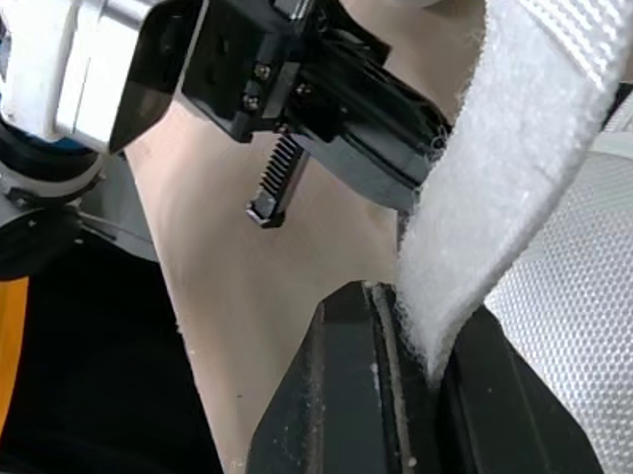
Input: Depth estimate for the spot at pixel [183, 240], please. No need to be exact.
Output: 38 cm
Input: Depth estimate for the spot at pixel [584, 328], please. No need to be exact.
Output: 13 cm
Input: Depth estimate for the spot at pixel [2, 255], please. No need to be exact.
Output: 33 cm
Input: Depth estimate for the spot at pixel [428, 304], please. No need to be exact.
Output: 7 cm
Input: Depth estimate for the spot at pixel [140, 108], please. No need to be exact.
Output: 16 cm
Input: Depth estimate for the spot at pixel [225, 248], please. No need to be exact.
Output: 33 cm
